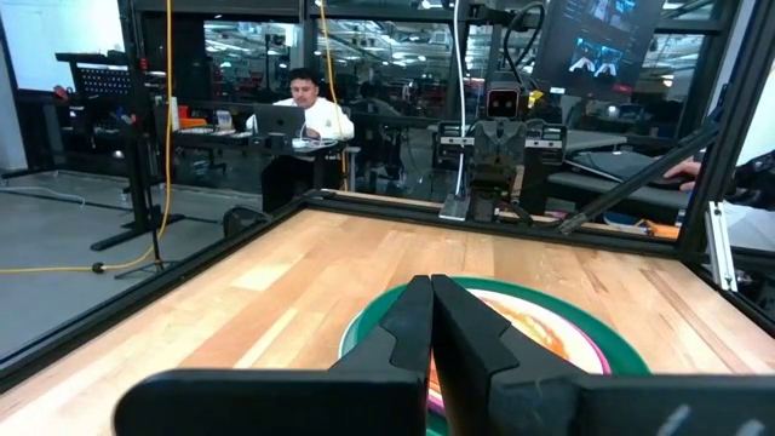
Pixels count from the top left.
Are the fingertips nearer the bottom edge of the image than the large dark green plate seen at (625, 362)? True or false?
False.
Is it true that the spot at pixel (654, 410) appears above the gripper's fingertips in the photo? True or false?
False.
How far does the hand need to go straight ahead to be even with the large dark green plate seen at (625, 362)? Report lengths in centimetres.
It's 19.2 cm.
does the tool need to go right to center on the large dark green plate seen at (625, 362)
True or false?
true
